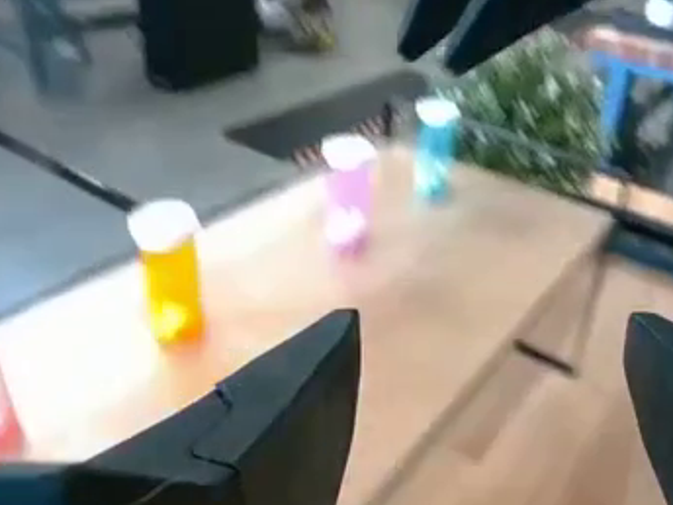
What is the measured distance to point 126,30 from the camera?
3944 mm

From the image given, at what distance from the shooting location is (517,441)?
17.44 inches

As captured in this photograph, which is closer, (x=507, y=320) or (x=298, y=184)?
(x=507, y=320)

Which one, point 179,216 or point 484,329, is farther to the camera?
point 484,329

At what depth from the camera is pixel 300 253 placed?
1.240 feet

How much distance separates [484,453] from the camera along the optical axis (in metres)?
0.43

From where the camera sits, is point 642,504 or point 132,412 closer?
point 132,412

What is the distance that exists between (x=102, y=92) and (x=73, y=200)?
1136 millimetres

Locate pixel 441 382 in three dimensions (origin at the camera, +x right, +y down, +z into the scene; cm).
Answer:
(4.9, 6.0, 29.0)

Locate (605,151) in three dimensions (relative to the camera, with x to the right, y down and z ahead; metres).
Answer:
(0.251, -0.094, 0.557)

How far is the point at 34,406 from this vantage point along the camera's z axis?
282 millimetres

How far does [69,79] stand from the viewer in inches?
137.74

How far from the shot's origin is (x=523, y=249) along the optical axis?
38.2 centimetres

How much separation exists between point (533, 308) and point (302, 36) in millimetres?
4113

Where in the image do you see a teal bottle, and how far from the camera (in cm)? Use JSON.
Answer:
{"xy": [437, 139], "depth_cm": 41.9}

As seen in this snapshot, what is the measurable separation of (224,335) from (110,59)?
3.88 meters

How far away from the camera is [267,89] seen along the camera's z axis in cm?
352.4

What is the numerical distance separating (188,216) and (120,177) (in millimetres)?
2449
